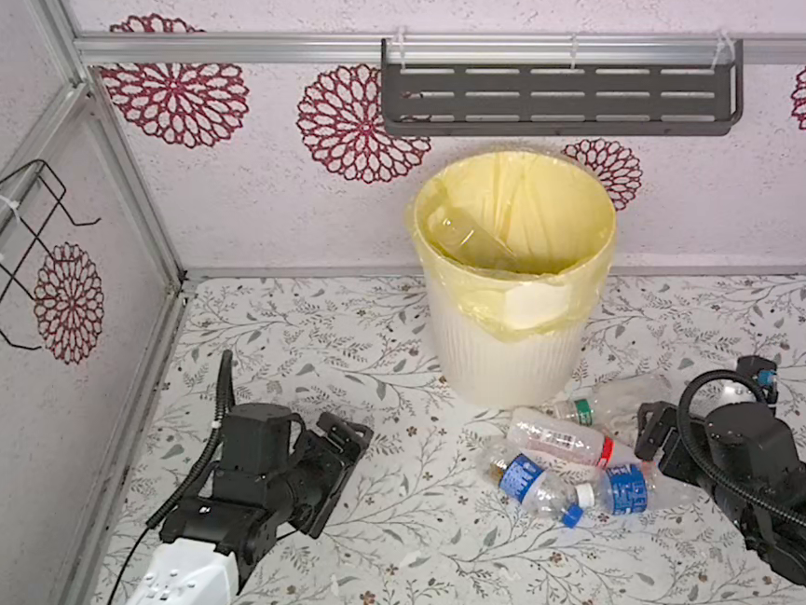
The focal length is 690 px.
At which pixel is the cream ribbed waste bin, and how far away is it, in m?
(465, 356), 1.108 m
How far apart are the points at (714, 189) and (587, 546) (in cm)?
62.9
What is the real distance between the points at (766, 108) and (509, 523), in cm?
72.4
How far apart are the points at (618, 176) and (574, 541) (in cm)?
58.8
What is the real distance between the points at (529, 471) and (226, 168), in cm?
67.5
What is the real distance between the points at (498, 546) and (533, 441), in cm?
14.9
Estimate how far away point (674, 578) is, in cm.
89.0
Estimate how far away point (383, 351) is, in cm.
112.4
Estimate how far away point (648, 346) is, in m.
1.141
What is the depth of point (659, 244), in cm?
125.4
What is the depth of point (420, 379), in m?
1.095
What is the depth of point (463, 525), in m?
0.934
